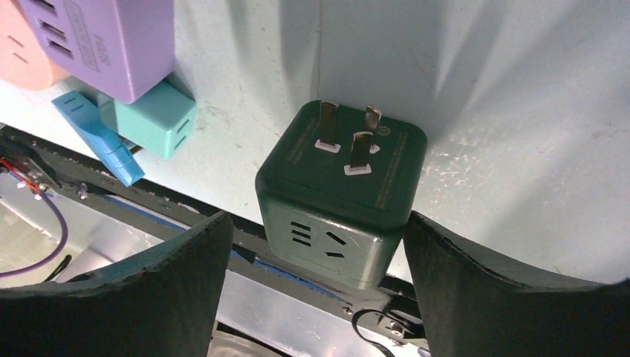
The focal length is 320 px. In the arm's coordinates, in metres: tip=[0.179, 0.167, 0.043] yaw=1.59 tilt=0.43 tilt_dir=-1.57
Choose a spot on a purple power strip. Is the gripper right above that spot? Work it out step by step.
Purple power strip: at (105, 39)
Going straight down, the gripper lands at: (316, 217)
Gap right in the picture ~ -0.092 m
Gap up in the picture ~ 0.067 m
Picture right, in the arm's axes = (cos(yaw), sin(yaw)) = (cos(1.59), sin(1.59)) = (-0.019, 1.000)
Picture up, in the arm's axes = (-sin(yaw), cos(yaw)) = (-1.000, -0.019)
Move = gap right * picture right + gap up * picture up = -0.092 * (-0.019, 1.000) + 0.067 * (-1.000, -0.019) = (-0.065, -0.093) m
Target = tip + move = (0.179, 0.167) + (-0.065, -0.093) = (0.114, 0.074) m
Length of the move = sqrt((-0.065)**2 + (-0.093)**2) = 0.113 m
Lined up (within 0.02 m)? 0.113 >= 0.02, so no
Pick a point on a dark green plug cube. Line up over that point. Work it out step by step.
Dark green plug cube: at (335, 213)
Going straight down, the gripper lands at: (316, 217)
Gap right in the picture ~ 0.015 m
Gap up in the picture ~ 0.033 m
Picture right, in the arm's axes = (cos(yaw), sin(yaw)) = (cos(1.59), sin(1.59)) = (-0.019, 1.000)
Picture up, in the arm's axes = (-sin(yaw), cos(yaw)) = (-1.000, -0.019)
Move = gap right * picture right + gap up * picture up = 0.015 * (-0.019, 1.000) + 0.033 * (-1.000, -0.019) = (-0.033, 0.014) m
Target = tip + move = (0.179, 0.167) + (-0.033, 0.014) = (0.146, 0.181) m
Length of the move = sqrt((-0.033)**2 + 0.014**2) = 0.036 m
Already lined up (within 0.02 m)? 0.036 >= 0.02, so no
